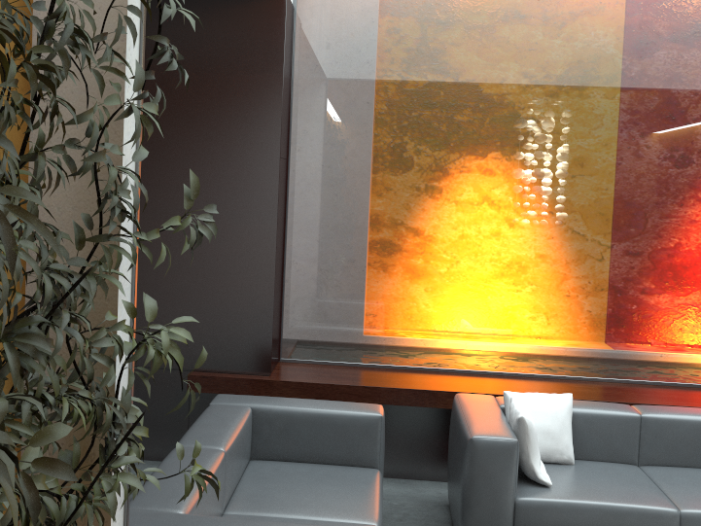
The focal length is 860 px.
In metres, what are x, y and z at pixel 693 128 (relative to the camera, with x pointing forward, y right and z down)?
(5.71, 2.23, -0.88)

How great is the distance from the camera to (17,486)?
101cm

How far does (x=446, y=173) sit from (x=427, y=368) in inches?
52.2

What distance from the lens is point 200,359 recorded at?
226cm

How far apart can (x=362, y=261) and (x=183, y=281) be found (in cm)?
122

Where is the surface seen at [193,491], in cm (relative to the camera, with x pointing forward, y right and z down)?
(319, -58, 84)

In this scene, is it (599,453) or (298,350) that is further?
(298,350)

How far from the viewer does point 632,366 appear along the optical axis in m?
5.86

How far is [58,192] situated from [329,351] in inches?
152

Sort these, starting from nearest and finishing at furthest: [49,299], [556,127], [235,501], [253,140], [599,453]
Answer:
[49,299], [235,501], [599,453], [253,140], [556,127]

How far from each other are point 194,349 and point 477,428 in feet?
6.64

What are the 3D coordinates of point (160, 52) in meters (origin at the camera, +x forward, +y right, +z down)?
(2.04, -0.46, -0.51)

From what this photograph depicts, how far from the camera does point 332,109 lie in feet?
19.0

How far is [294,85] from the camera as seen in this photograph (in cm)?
579

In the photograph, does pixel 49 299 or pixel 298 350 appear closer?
pixel 49 299

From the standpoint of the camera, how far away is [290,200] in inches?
230

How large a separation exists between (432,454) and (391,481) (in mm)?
307

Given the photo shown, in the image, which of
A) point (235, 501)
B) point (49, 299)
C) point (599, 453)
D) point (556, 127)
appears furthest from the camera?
point (556, 127)

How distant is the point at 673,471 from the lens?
4.69 m

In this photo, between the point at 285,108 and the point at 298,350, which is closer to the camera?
the point at 285,108

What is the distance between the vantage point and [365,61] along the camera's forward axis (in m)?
5.76

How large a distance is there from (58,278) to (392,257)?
167 inches

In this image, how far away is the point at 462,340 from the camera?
5886 mm
